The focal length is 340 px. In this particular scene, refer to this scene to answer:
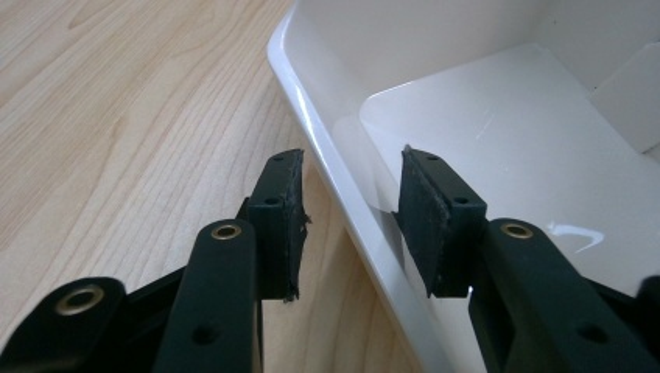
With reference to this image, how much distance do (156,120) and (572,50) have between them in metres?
0.228

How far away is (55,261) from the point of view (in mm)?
136

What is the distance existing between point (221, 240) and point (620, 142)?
0.212 m

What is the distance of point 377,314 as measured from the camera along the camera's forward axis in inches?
5.26

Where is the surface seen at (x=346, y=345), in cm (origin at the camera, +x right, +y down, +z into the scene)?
(0.6, 6.1, 12.8)

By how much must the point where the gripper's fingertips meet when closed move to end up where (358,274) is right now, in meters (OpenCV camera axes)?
(0.002, 0.034, 0.029)

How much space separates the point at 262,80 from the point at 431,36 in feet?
0.301

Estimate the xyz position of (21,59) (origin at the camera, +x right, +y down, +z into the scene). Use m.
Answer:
(-0.166, -0.068, 0.180)

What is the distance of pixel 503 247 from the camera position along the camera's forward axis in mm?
69

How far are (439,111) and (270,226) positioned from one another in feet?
0.444

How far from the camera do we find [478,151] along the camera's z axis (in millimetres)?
174

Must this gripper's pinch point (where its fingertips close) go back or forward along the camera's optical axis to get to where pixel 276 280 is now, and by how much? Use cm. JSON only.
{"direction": "back", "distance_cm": 2.6}

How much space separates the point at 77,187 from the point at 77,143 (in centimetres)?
2.4

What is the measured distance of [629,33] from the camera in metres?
0.164

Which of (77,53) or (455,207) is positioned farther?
(77,53)

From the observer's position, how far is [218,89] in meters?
0.179

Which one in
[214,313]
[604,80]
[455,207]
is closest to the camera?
[214,313]

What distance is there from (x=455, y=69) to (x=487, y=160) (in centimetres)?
6.0

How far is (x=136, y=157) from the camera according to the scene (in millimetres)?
158

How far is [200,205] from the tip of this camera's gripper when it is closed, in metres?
0.078

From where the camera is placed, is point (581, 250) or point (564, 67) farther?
point (564, 67)

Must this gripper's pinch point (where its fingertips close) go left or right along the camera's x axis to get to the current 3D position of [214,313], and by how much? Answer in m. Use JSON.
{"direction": "left", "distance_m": 0.029}

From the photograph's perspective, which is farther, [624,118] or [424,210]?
[624,118]

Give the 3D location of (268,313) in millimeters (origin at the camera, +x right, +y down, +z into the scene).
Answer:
(-24, 49, 131)

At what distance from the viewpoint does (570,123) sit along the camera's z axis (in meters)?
0.184

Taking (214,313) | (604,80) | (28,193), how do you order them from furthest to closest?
1. (604,80)
2. (28,193)
3. (214,313)

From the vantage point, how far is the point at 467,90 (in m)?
0.189
